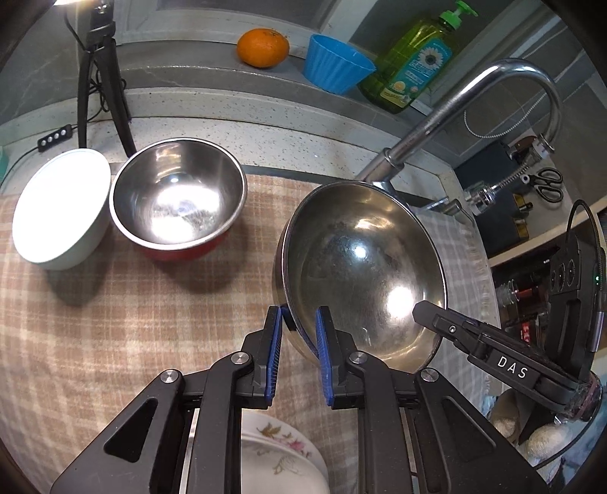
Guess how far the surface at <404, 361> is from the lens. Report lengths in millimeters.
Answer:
146
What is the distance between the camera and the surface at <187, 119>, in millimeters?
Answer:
281
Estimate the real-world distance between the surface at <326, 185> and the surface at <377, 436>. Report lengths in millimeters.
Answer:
143
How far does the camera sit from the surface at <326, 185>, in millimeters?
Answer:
153
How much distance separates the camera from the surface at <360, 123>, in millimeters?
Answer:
361
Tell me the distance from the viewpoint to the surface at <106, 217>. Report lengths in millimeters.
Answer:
135
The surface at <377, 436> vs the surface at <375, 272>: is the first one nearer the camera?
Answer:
Yes.
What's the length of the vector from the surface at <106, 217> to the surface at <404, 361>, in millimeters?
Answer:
254
